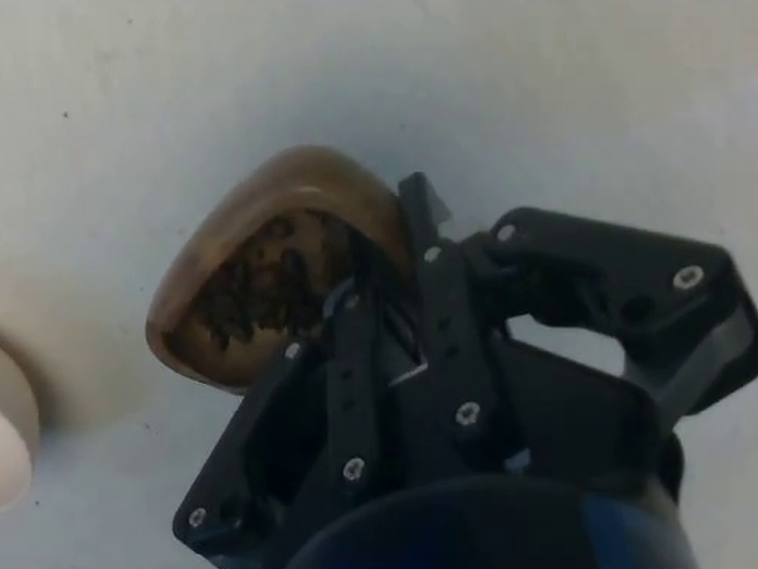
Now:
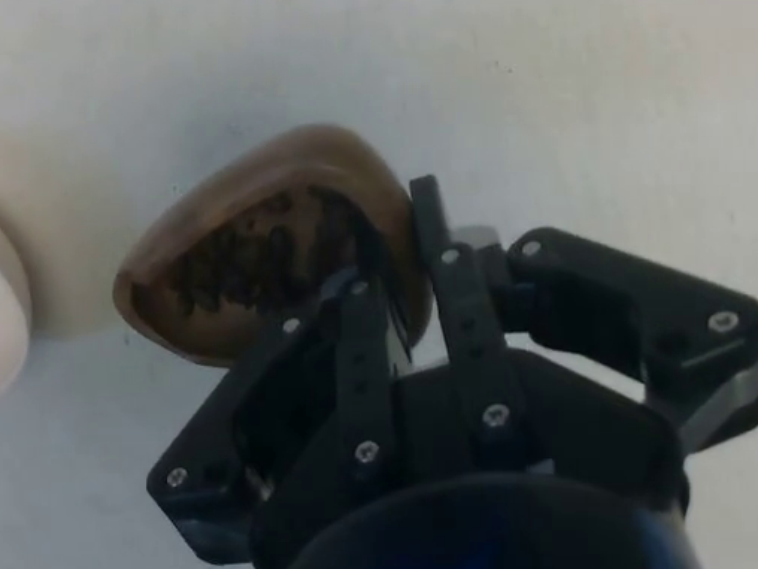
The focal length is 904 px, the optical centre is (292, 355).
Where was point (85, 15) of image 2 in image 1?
[14, 156]
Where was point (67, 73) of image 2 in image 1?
[16, 207]
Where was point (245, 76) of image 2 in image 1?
[169, 183]
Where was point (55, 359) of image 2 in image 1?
[92, 449]
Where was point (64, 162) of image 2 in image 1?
[40, 282]
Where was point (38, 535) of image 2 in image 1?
out of view
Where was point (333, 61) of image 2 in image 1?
[245, 156]
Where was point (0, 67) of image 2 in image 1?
out of view
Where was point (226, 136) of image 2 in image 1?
[171, 238]
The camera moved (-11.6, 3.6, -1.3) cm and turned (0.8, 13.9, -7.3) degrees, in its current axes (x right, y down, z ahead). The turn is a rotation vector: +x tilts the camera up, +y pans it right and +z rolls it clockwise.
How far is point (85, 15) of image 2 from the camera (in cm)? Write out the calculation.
Match in image 1: (14, 156)
Lens distortion: small
Corrected for the turn = (14, 156) rotated by (-0.8, -13.9, 7.3) degrees = (-217, 96)
Shift in x = -217 - 85 = -302 px
Pixels from centre = -217 - 292 = -509 px
Depth = (focal length * move right - pixels from centre * move ahead) / shift = (904 * (-11.6) - (-509) * (-1.3)) / (-302) = (-10486.4 - 661.7) / (-302) = -11148.1 / (-302) = 36.9 cm
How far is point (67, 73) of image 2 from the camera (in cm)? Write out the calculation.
Match in image 1: (16, 207)
Lens distortion: small
Corrected for the turn = (16, 207) rotated by (-0.8, -13.9, 7.3) degrees = (-223, 152)
Shift in x = -223 - 67 = -290 px
Pixels from centre = -223 - 292 = -515 px
Depth = (focal length * move right - pixels from centre * move ahead) / shift = (904 * (-11.6) - (-515) * (-1.3)) / (-290) = (-10486.4 - 669.5) / (-290) = -11155.9 / (-290) = 38.5 cm
